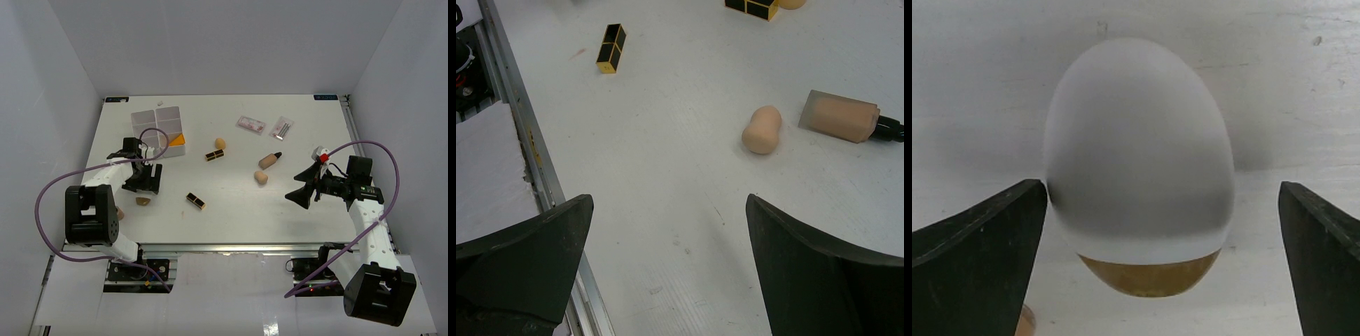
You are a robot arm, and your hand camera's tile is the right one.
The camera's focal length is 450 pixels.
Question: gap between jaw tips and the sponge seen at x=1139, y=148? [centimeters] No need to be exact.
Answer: It measures 2cm.

